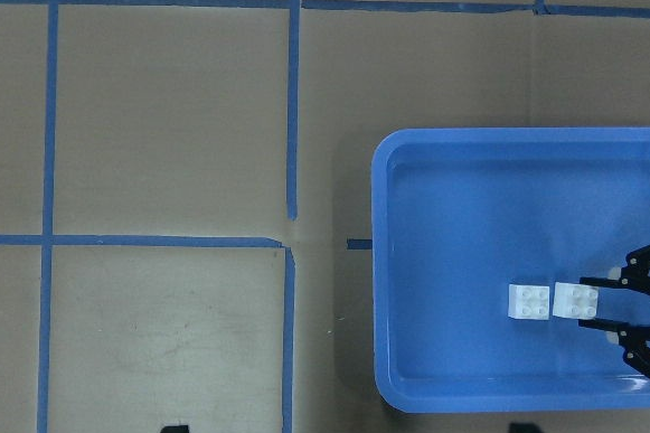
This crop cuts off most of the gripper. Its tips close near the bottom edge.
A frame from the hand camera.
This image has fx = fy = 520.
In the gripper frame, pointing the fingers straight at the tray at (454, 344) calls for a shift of 129 mm to the right and 80 mm down.
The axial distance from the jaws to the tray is 347 mm.
